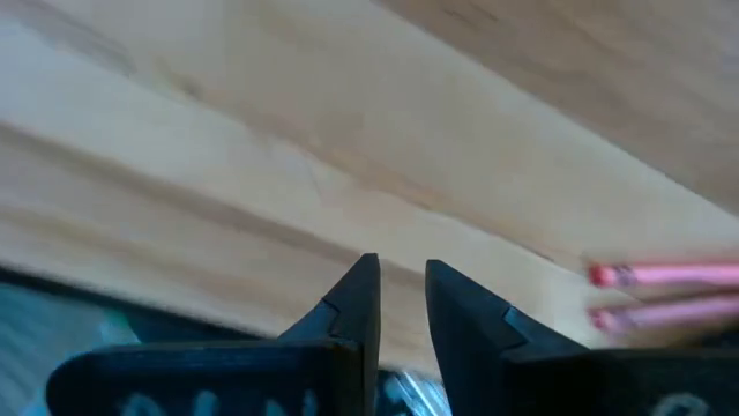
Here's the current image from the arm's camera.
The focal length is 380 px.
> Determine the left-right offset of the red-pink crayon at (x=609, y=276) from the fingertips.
Right: 9.0 centimetres.
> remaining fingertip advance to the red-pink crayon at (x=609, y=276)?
Roughly 4.4 centimetres.
